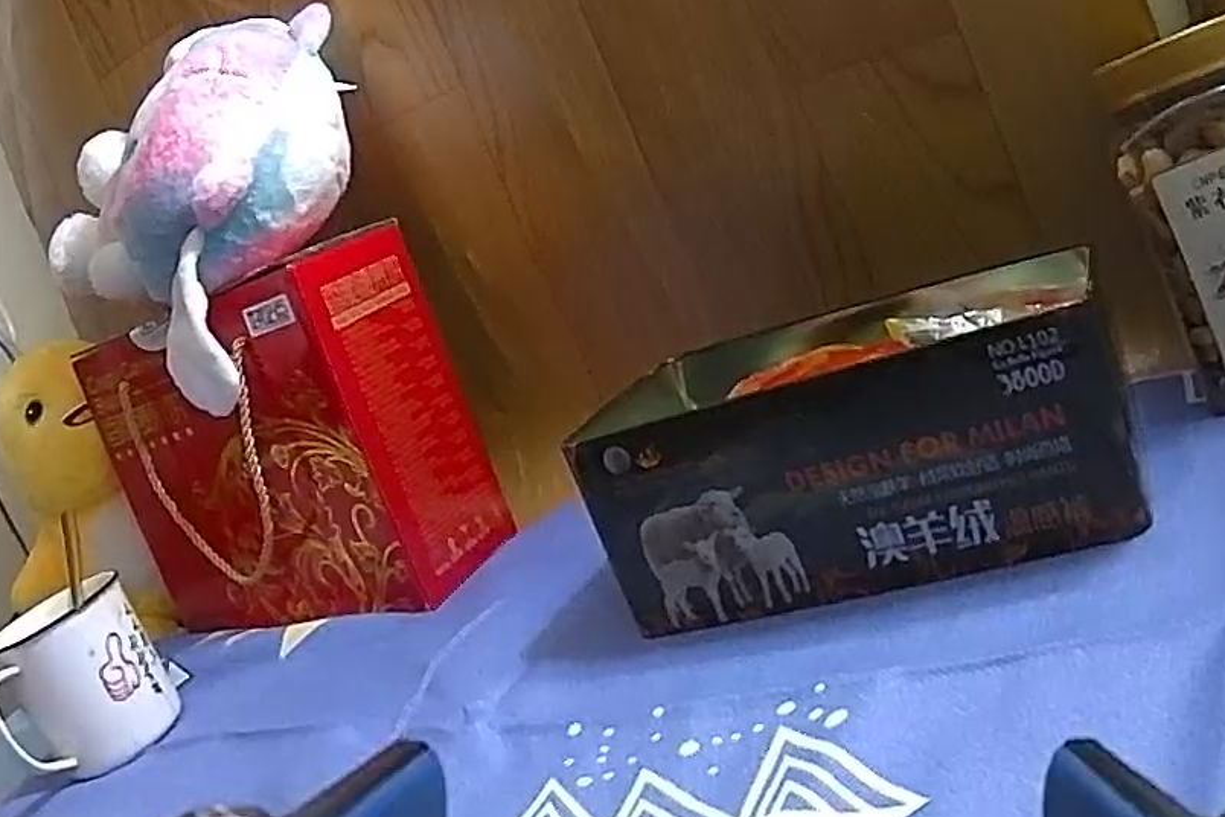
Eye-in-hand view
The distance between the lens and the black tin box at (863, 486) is 0.394 metres.
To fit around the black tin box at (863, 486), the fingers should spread 0.201 metres.
